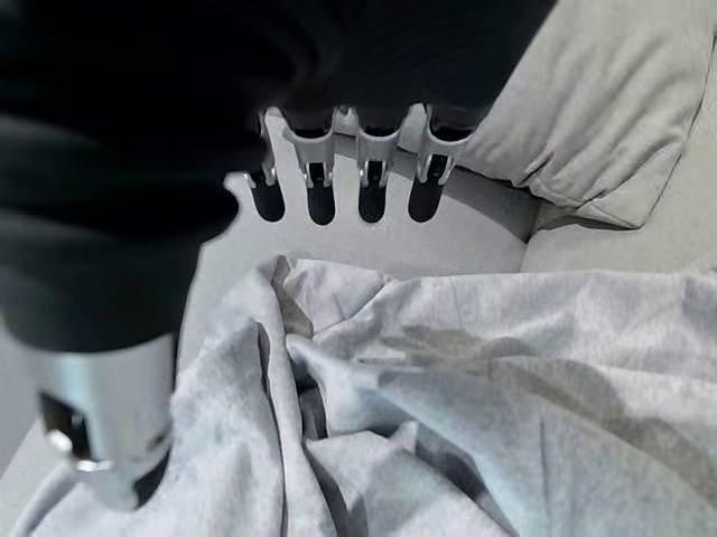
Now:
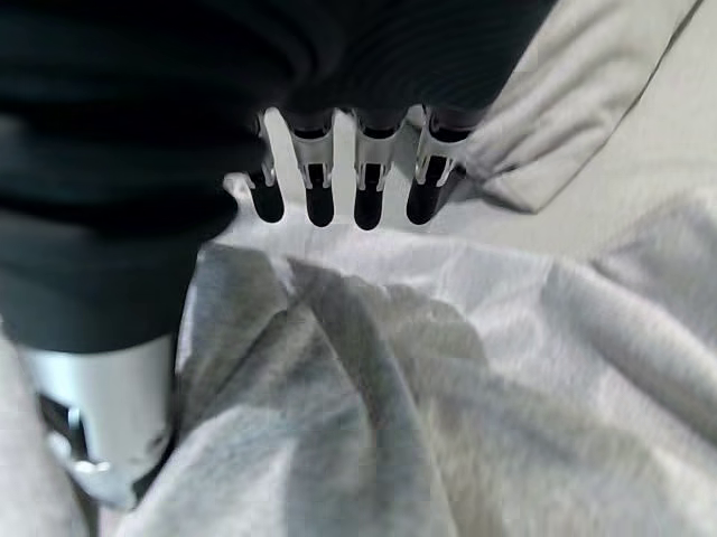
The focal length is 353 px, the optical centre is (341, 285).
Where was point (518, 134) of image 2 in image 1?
[599, 167]
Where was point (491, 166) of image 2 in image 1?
[580, 195]
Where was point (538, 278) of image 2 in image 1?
[676, 294]
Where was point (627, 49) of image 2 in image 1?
[678, 73]
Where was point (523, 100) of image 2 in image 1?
[596, 138]
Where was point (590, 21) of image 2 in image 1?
[639, 63]
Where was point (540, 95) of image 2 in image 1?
[611, 131]
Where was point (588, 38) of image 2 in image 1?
[641, 76]
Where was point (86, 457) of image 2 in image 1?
on the gripper
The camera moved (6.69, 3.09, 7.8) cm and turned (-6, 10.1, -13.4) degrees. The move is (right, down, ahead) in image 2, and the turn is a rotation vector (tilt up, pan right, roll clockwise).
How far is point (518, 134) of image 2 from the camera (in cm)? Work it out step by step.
Match in image 1: (599, 167)
Lens distortion: small
Corrected for the turn = (599, 167) rotated by (6, -10.1, 13.4) degrees = (542, 192)
Disparity in y = 192 − 134 = 58 px
Pixels from centre = 192 − 285 = -93 px
Depth = (focal length × move down − pixels from centre × move ahead) / disparity = (353 × 3.09 − (-93) × 7.8) / 58 = (1090.77 − (-725.4)) / 58 = 1816.17 / 58 = 31.3 cm
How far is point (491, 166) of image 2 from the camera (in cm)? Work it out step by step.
Match in image 1: (580, 195)
Lens distortion: small
Corrected for the turn = (580, 195) rotated by (6, -10.1, 13.4) degrees = (519, 213)
Disparity in y = 213 − 166 = 47 px
Pixels from centre = 213 − 285 = -72 px
Depth = (focal length × move down − pixels from centre × move ahead) / disparity = (353 × 3.09 − (-72) × 7.8) / 47 = (1090.77 − (-561.6)) / 47 = 1652.37 / 47 = 35.2 cm
